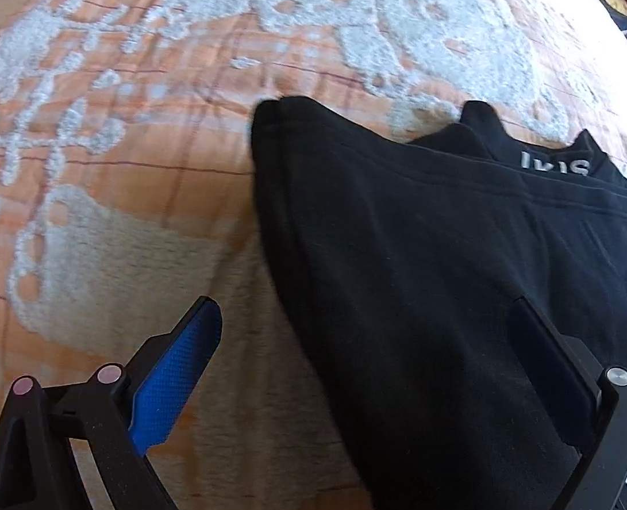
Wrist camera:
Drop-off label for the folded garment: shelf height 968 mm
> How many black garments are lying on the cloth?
There is one black garment.
> What's the range from the camera to the point at (133, 195), in mm? A rough figure will do. Digits only.
154
> Range to the point at (249, 232), in mm? A rough figure will do. Digits only.
162
> Measure how far the point at (133, 195) and the point at (249, 232) are from each other. Give it in mm. A rough figure will do. Digits only.
60
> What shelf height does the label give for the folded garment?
The label gives a shelf height of 968 mm.
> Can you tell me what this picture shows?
A black piece of clothing lies on an orange checked cloth with a pale lacy pattern, with a gripper's two fingers reaching in from the bottom.
